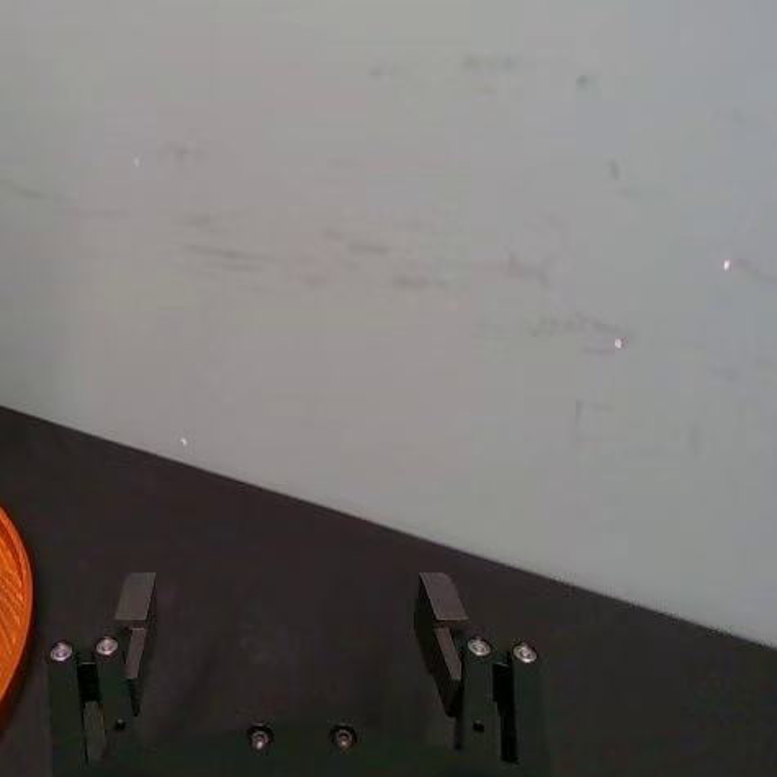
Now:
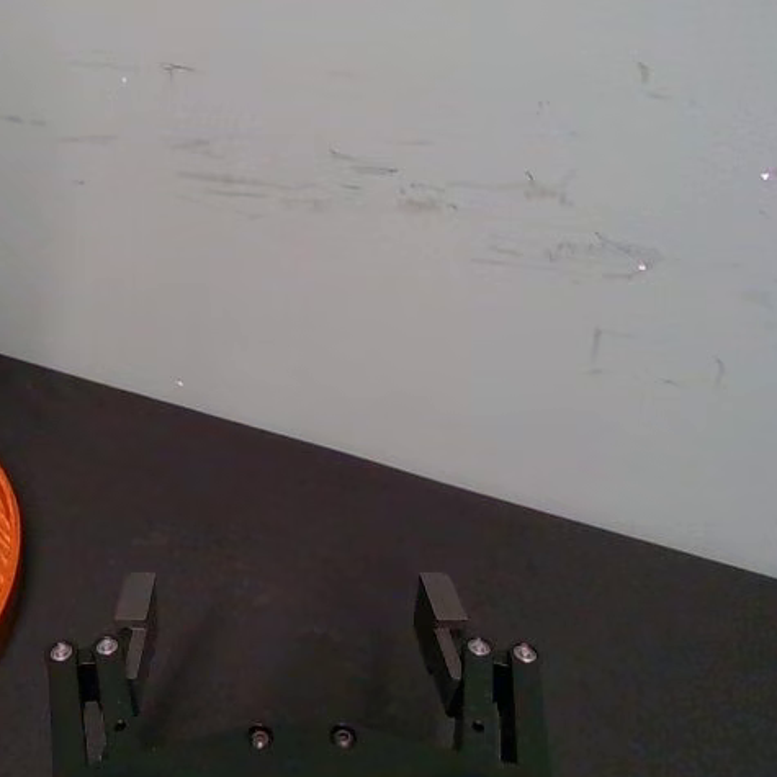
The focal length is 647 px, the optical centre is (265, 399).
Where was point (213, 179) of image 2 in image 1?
[218, 252]
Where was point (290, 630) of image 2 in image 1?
[286, 689]
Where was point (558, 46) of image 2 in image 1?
[536, 144]
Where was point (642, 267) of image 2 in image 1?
[618, 343]
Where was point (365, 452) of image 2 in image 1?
[360, 510]
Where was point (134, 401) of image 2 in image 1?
[140, 457]
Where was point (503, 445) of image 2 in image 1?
[491, 506]
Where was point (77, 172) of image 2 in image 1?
[90, 242]
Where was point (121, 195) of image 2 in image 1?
[132, 265]
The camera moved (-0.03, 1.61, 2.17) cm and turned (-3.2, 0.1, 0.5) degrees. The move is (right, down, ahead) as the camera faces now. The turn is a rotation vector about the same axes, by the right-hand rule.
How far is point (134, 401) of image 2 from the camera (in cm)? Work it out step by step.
In image 1: (140, 457)
Lens distortion: small
Without the rotation = (140, 457) rotated by (3.2, -0.1, -0.5) degrees = (140, 422)
Disparity in y = 422 - 401 = 21 px
Pixels from centre = 422 - 399 = 23 px
Depth = (focal length * move down - pixels from centre * move ahead) / disparity = (647 * 1.61 - 23 * 2.17) / 21 = (1041.67 - 49.91) / 21 = 991.76 / 21 = 47.2 cm
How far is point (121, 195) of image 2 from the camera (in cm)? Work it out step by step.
In image 1: (132, 265)
Lens distortion: small
Without the rotation = (132, 265) rotated by (3.2, -0.1, -0.5) degrees = (128, 228)
Disparity in y = 228 - 195 = 33 px
Pixels from centre = 228 - 399 = -171 px
Depth = (focal length * move down - pixels from centre * move ahead) / disparity = (647 * 1.61 - (-171) * 2.17) / 33 = (1041.67 - (-371.07)) / 33 = 1412.74 / 33 = 42.8 cm
